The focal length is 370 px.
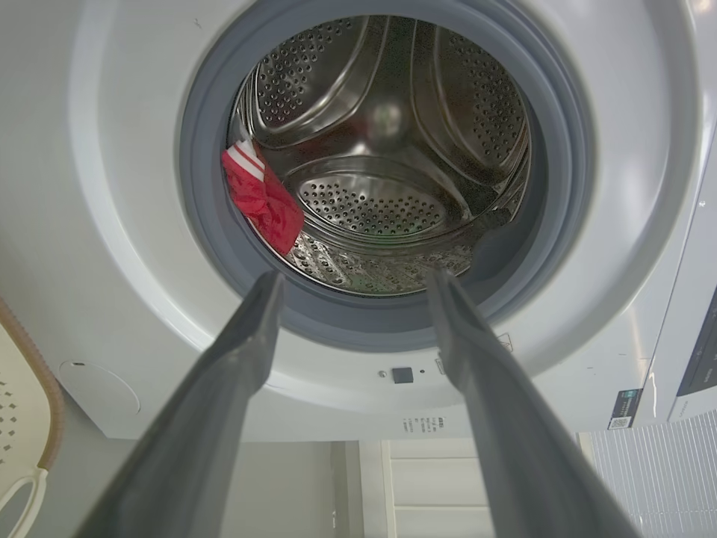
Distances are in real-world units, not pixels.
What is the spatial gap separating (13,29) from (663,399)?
676 millimetres

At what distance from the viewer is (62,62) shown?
26.3 cm

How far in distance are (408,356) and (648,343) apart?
0.767 feet

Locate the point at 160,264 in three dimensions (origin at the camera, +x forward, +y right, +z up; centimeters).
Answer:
(37.7, -20.2, 0.5)

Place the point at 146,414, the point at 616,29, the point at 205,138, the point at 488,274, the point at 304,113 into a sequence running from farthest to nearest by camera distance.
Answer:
the point at 304,113, the point at 146,414, the point at 488,274, the point at 205,138, the point at 616,29

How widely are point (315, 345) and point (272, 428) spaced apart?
14.7cm

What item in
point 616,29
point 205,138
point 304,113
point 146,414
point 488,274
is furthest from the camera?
point 304,113

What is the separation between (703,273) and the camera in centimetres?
30.6

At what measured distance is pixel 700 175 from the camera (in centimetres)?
26.2

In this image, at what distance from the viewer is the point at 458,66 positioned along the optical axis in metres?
0.574

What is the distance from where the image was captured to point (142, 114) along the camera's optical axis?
0.985 feet

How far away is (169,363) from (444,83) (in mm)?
567

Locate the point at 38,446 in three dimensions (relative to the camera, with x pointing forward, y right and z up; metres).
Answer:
(0.354, -0.313, -0.174)

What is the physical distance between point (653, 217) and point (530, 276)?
10.5cm

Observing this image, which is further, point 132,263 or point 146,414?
point 146,414

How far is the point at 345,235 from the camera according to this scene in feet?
2.489

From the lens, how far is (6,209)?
342 mm

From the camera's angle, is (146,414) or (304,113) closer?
(146,414)

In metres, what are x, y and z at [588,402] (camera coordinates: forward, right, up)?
(0.394, 0.248, -0.144)

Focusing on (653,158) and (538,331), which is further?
(538,331)

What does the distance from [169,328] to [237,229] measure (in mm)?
129

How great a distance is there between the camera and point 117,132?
0.309 m

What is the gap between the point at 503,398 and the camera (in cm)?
6.5
